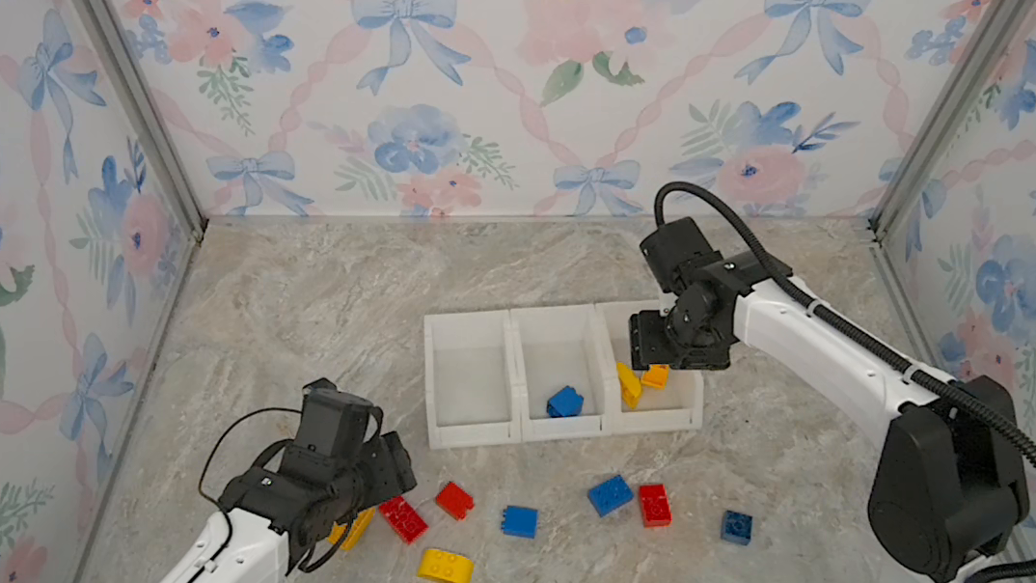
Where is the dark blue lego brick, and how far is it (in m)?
(737, 528), 0.879 m
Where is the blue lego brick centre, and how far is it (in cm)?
(516, 521), 90.8 cm
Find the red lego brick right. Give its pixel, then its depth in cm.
(656, 513), 89.7 cm
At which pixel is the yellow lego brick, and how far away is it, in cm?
(457, 569), 85.5 cm
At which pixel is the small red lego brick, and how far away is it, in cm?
(455, 500), 91.8 cm
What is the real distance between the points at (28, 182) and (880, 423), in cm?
91.8
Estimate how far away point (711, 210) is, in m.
1.259
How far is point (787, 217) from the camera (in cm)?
125.5
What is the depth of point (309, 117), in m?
1.111
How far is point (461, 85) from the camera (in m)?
1.067
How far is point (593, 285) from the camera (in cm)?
115.4
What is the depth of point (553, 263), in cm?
118.1
